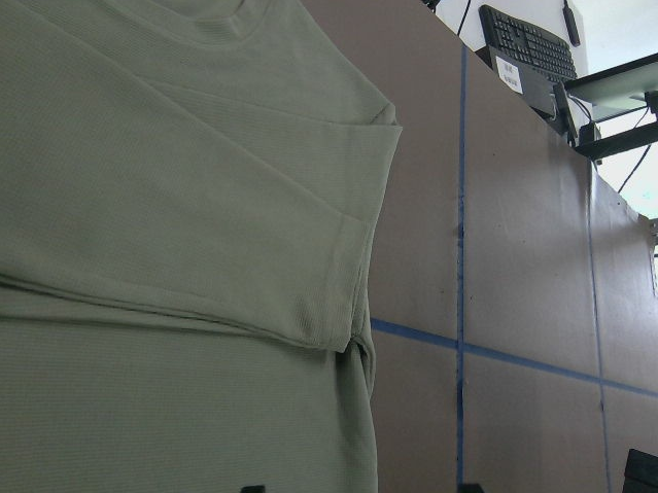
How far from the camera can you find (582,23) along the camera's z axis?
1433 mm

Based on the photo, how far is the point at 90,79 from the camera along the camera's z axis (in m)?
0.286

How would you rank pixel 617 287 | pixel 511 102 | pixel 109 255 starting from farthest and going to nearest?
pixel 617 287
pixel 511 102
pixel 109 255

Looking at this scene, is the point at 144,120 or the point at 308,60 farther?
the point at 308,60

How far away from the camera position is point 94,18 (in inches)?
11.61

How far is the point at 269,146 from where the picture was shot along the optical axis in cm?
37.2

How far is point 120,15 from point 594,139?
3.624ft

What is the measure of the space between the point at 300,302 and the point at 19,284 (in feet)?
0.600

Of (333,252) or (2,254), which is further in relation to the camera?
(333,252)

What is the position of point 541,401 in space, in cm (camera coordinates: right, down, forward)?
(27.1, 19.9, 61.0)

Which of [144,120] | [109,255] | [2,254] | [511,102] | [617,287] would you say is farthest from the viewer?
[617,287]

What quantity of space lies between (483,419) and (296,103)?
37.8 centimetres

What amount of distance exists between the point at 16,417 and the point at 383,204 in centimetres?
33.3

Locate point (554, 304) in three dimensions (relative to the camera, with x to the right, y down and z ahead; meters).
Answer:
(0.325, 0.083, 0.689)

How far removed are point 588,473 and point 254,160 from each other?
2.133ft

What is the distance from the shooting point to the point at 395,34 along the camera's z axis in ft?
1.731

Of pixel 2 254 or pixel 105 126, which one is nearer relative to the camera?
pixel 2 254

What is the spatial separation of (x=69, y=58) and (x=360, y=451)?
1.124 feet

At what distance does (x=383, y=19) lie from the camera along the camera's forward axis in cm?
51.7

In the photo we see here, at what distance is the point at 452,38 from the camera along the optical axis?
2.023 feet

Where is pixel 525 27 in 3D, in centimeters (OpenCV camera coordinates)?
(42.6, -47.6, 103.8)

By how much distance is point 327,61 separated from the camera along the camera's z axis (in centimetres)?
44.1

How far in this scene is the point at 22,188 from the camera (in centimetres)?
25.1
